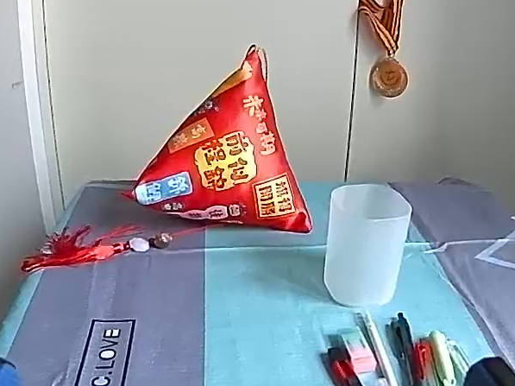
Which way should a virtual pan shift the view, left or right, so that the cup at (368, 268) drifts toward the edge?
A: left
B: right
A: left
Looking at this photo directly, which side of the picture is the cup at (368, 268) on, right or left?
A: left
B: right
B: right
